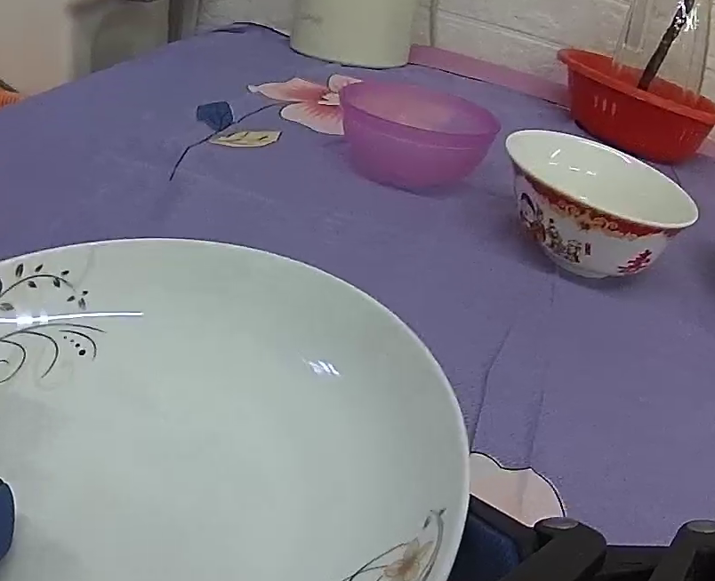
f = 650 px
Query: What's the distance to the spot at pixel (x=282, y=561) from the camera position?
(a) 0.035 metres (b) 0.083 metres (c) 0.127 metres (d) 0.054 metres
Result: c
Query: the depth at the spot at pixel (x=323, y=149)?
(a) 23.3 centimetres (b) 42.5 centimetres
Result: b
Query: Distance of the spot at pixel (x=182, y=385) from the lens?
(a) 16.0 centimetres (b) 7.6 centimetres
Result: a
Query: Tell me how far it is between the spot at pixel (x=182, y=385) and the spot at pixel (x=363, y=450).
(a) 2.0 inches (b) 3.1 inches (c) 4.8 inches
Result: a
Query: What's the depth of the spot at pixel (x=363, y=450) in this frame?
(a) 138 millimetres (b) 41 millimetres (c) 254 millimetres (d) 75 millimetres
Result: a
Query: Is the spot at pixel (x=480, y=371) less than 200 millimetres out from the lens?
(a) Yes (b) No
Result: b
